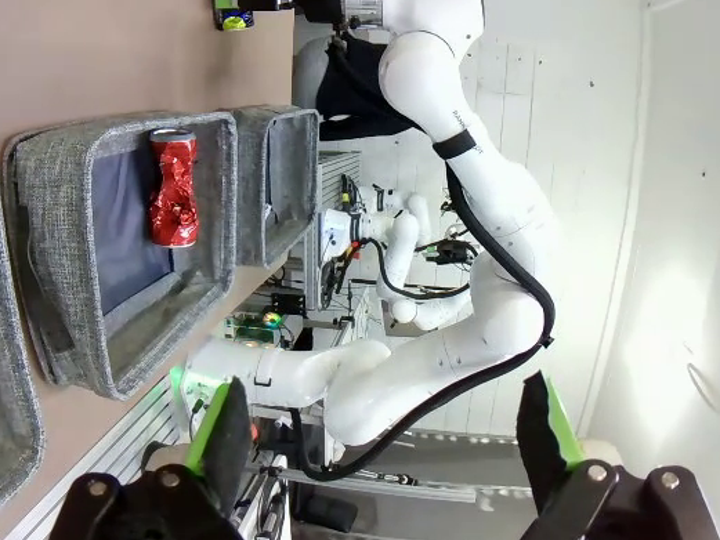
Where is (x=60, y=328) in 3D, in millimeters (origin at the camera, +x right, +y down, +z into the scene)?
(-239, 47, 350)

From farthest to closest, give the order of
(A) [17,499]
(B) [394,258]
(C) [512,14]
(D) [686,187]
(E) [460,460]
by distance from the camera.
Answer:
(E) [460,460]
(C) [512,14]
(D) [686,187]
(B) [394,258]
(A) [17,499]

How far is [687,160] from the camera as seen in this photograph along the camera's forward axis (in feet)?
7.87

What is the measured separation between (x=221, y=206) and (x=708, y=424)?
2.44 m

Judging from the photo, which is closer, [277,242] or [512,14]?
[277,242]

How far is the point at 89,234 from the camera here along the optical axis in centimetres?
31.1

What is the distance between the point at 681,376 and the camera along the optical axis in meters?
2.29

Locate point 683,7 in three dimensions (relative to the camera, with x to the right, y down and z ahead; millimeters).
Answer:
(1966, -1575, 2286)

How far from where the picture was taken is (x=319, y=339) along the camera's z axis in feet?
10.59

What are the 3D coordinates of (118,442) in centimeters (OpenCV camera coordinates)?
(-39.2, 28.2, 71.8)

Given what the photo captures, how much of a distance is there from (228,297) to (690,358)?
2.46 m

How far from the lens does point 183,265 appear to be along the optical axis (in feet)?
1.97

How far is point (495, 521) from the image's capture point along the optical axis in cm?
313.8

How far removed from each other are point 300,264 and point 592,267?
2300mm

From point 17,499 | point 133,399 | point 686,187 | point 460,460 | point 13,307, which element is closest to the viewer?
point 13,307

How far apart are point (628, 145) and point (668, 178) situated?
21.88 inches

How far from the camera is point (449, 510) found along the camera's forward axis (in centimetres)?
324.0

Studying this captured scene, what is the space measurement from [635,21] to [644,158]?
3.268 ft

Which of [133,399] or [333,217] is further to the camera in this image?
[333,217]

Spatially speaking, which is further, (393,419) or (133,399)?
(393,419)

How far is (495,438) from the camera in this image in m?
3.88

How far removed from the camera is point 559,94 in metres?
3.15

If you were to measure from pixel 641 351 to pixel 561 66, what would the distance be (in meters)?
1.99
